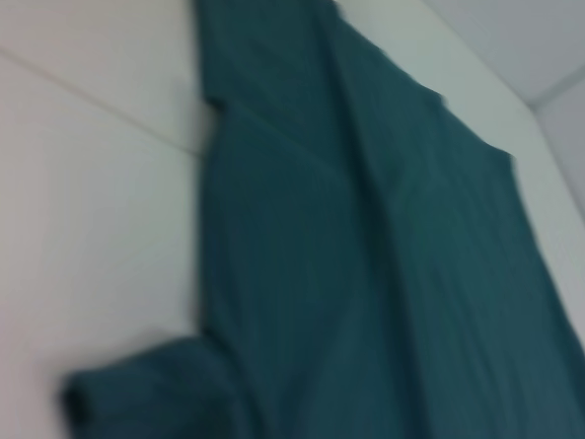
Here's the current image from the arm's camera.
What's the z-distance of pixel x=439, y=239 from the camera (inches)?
21.6 in
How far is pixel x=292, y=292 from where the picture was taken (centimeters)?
35.4 cm
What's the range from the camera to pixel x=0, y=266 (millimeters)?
236 mm
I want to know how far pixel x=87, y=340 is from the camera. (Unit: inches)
9.7 in
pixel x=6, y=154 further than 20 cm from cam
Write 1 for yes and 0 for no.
1
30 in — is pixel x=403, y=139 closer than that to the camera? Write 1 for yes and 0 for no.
1
